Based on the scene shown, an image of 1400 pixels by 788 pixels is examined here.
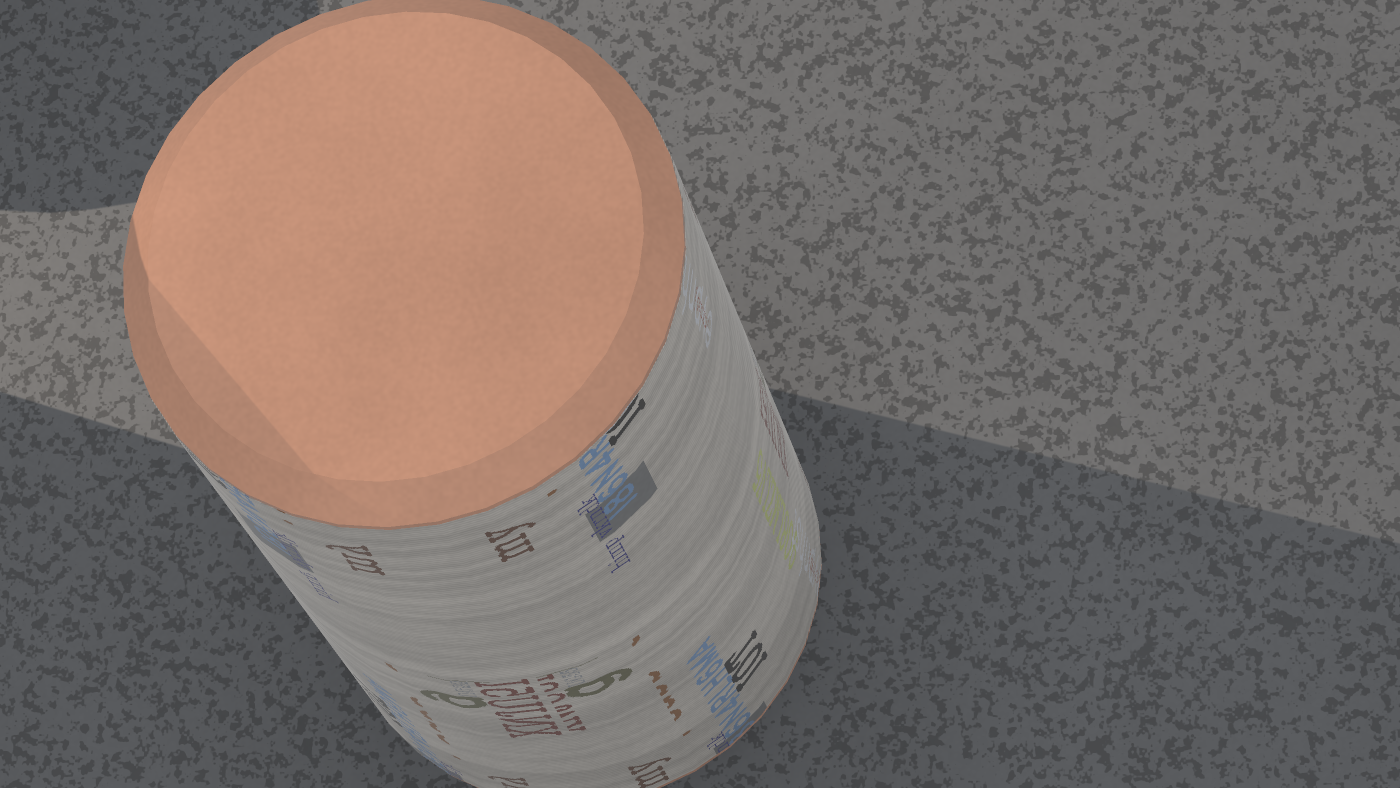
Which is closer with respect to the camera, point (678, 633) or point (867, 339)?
point (678, 633)

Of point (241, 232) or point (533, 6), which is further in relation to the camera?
point (533, 6)

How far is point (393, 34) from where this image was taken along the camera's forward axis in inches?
23.31

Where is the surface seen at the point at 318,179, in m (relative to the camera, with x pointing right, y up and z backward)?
(-0.044, 0.025, -0.587)

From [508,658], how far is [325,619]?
0.025 m

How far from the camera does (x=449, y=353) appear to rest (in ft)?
1.892

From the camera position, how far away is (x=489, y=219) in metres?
0.582

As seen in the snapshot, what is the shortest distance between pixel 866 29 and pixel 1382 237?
79mm

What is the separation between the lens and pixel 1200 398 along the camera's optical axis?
0.690m

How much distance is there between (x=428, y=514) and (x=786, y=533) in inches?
3.68

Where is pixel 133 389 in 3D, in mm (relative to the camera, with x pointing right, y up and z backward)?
(-80, 1, -716)

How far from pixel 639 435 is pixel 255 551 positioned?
13.3 centimetres

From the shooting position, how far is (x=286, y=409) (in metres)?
0.578

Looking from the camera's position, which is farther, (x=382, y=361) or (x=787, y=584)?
(x=787, y=584)

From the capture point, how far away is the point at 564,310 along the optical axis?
1.891 feet

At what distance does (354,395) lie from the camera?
577 mm

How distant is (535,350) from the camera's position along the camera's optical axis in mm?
575
